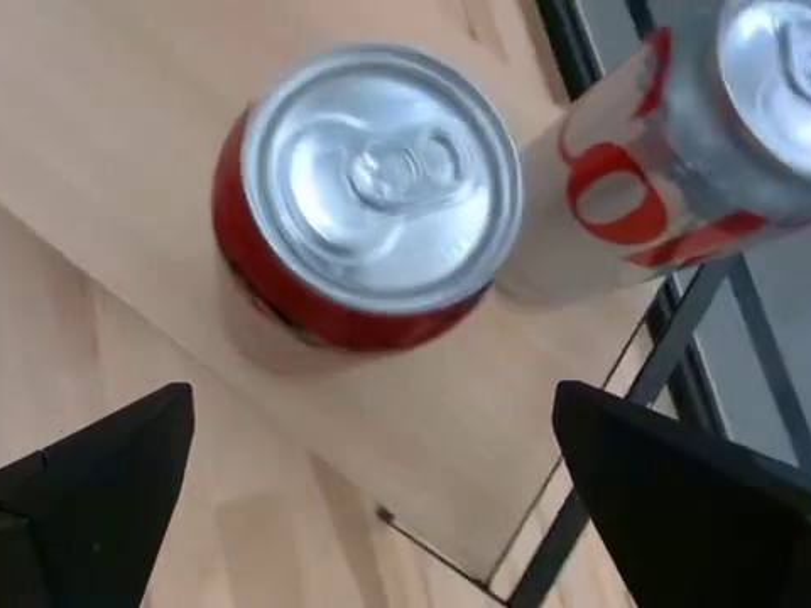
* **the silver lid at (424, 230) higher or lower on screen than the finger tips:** higher
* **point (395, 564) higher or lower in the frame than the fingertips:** lower
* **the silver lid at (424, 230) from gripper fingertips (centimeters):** 4.1
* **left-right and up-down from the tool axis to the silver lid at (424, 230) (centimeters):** 1.1 right / 2.8 up
